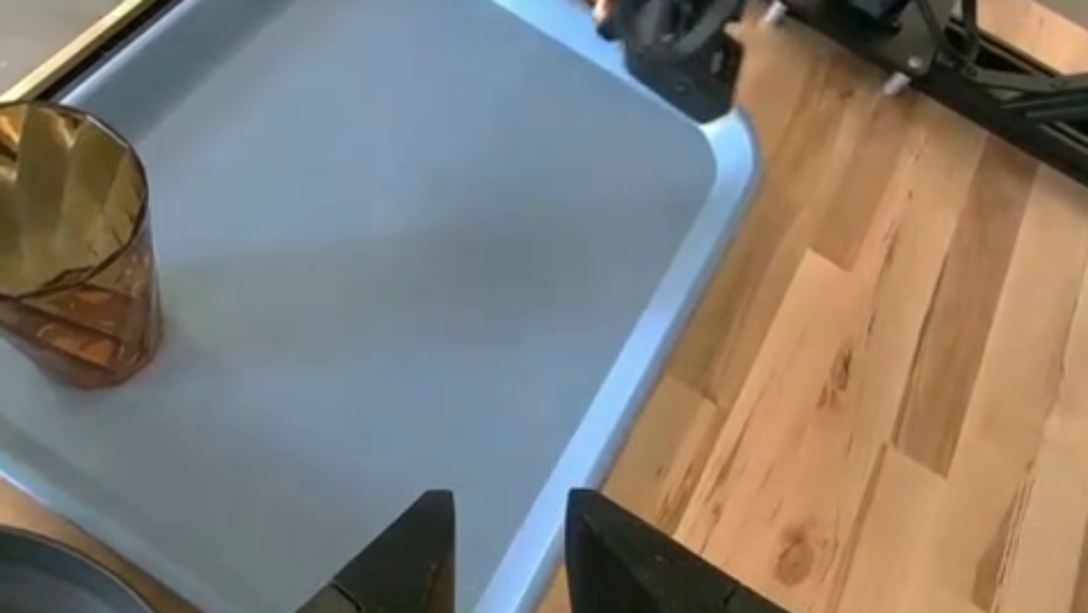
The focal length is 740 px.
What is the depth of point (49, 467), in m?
0.343
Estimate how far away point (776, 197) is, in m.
0.502
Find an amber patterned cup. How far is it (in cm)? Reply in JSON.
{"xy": [17, 193], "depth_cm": 31.0}
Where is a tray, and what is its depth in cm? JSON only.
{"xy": [449, 211], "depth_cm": 44.5}
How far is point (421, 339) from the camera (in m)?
0.410
